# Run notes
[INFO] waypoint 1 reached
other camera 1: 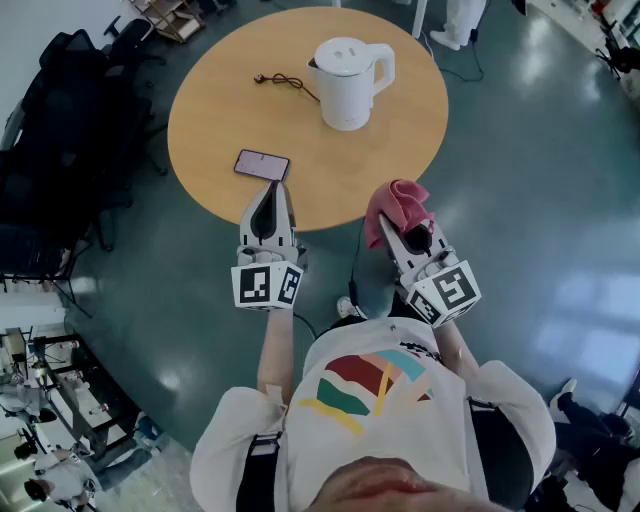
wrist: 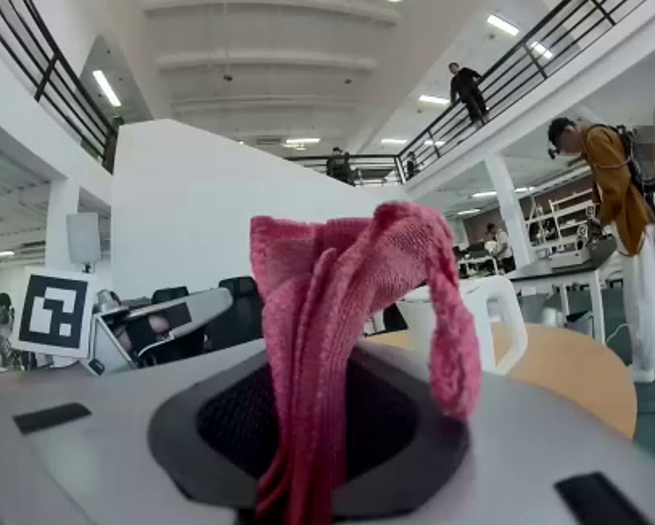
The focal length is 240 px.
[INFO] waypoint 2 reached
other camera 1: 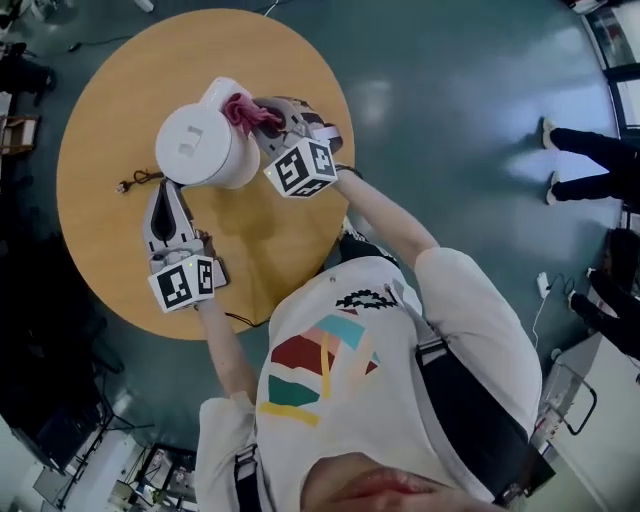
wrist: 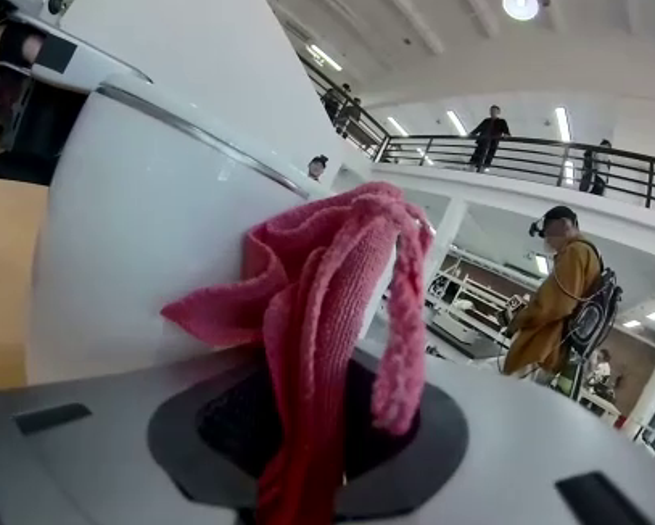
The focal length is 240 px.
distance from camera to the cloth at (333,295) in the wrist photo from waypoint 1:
0.3 ft.
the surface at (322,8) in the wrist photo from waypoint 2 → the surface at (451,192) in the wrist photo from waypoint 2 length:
15.0 ft.
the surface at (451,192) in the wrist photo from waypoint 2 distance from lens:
11.2 ft.
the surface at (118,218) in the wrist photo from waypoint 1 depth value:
7.8 ft.
